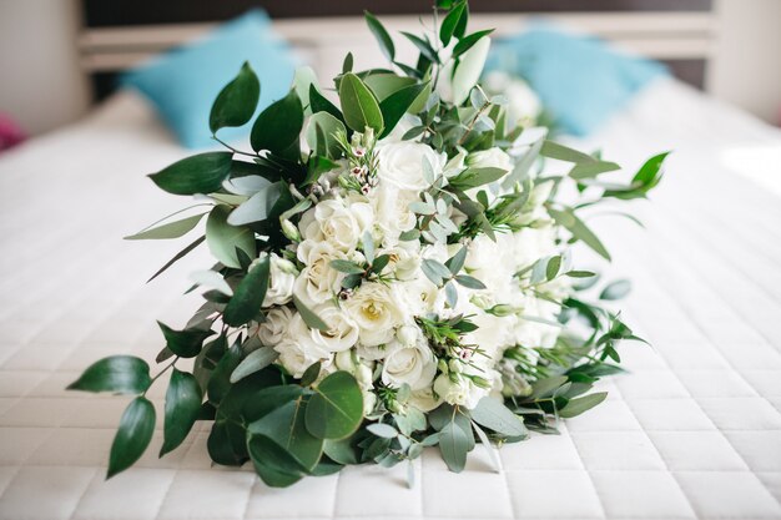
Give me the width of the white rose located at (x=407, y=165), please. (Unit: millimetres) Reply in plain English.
The white rose located at (x=407, y=165) has a width of 56 mm.

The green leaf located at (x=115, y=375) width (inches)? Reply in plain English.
The green leaf located at (x=115, y=375) is roughly 1.1 in across.

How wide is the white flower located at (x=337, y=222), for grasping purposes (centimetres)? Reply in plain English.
To fit around the white flower located at (x=337, y=222), the fingers should spread 5.9 cm.

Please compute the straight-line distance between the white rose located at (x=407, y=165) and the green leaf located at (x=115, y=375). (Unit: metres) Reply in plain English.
The 3D distance between the white rose located at (x=407, y=165) and the green leaf located at (x=115, y=375) comes to 0.286 m.

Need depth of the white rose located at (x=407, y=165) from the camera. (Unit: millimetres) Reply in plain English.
The distance between the lens and the white rose located at (x=407, y=165) is 847 mm.

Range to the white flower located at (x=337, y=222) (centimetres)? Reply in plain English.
The white flower located at (x=337, y=222) has a depth from the camera of 80.7 cm.

